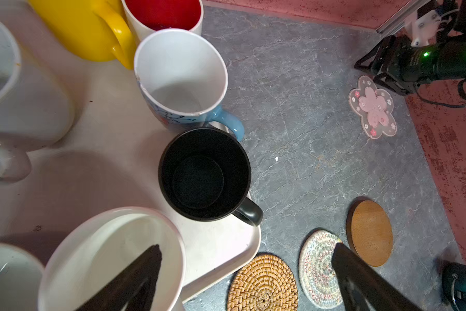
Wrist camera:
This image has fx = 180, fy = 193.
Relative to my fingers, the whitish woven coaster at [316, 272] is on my right.
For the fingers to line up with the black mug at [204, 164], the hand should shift 6 centimeters left.
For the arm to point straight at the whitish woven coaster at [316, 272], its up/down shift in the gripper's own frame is 19 centimeters down.
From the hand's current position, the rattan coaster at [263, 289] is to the right.
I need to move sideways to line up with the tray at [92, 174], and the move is 18 centimeters left.
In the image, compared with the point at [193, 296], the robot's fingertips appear higher.
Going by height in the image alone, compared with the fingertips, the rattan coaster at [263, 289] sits lower.
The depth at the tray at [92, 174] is 20 centimeters.
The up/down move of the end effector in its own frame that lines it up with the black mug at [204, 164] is 4 centimeters down.
